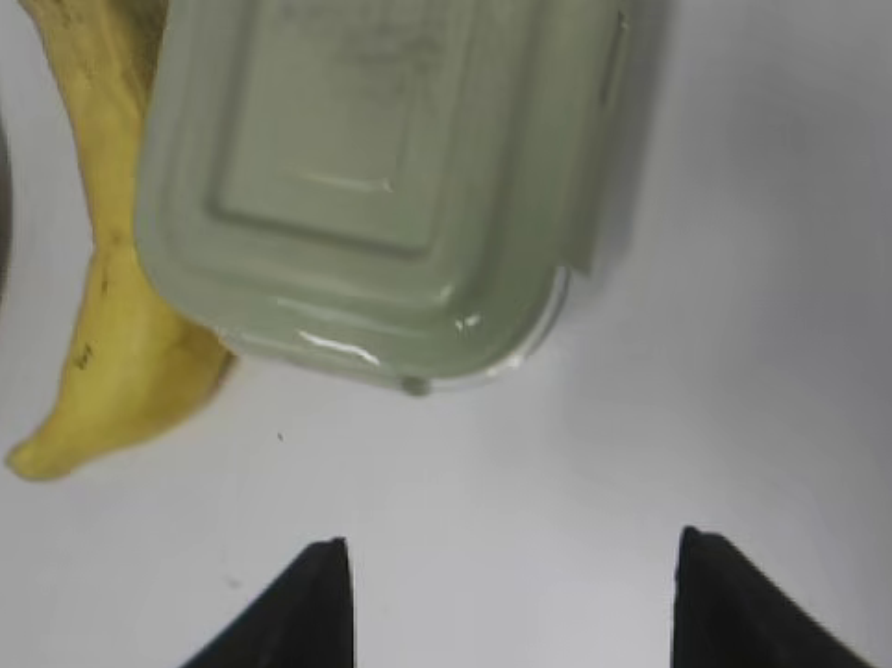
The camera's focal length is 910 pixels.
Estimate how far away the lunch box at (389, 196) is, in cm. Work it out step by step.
Actual size: about 10.6 cm
Edges: (137, 196), (602, 196)
Apparent size = 602 - 137 = 465 px
Depth = focal length * actual size / apparent size = 910 * 10.6 / 465 = 20.7 cm
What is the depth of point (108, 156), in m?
0.237
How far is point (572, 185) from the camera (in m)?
0.188
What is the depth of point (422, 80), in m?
0.191
